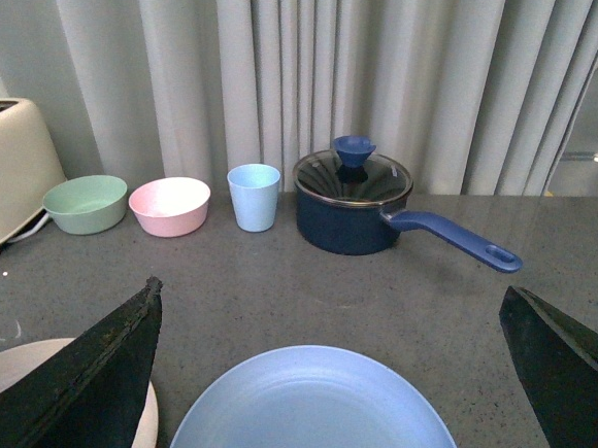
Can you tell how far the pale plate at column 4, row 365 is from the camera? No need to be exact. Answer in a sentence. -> The camera sees the pale plate at column 4, row 365 at a depth of 38 cm.
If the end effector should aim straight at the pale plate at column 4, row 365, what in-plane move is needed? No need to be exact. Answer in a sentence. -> Aligning the claw with the pale plate at column 4, row 365 in the end effector's frame takes 28 cm to the left and 25 cm down.
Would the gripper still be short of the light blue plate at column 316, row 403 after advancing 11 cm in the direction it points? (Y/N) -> Y.
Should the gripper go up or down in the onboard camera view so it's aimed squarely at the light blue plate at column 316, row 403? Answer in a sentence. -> Going by the hand-eye camera, the hand must shift toward the light blue plate at column 316, row 403 down.
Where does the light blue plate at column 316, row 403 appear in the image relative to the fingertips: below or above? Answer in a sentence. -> The light blue plate at column 316, row 403 appears below the fingertips in the image.
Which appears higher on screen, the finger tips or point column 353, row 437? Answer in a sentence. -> In the 2D image, the finger tips appear higher than point column 353, row 437.
